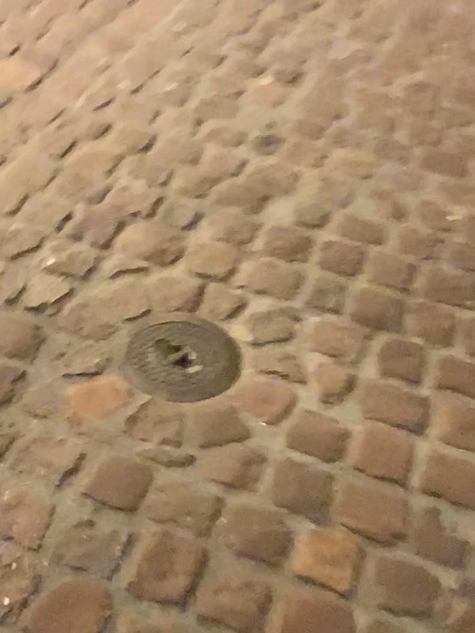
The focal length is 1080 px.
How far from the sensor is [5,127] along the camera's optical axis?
2220mm

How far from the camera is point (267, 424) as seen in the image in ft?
5.54

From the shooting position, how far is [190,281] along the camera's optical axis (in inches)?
76.0

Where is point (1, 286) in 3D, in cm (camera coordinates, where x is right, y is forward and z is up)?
(-41, 185, 5)

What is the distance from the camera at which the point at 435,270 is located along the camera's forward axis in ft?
6.69

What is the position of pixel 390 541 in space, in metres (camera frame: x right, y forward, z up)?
(0.21, 1.55, -0.31)

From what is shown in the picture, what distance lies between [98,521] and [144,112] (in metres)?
1.11

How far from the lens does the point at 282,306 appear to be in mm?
1904

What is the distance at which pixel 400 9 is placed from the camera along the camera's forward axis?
2898 mm

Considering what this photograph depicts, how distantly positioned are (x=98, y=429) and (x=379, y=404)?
45 cm

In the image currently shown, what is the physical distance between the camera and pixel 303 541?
60.2 inches

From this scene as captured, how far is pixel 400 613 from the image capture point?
1467mm

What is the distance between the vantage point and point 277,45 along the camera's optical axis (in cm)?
265

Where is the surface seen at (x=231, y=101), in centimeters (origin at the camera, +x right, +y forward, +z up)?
(-1, 242, 49)
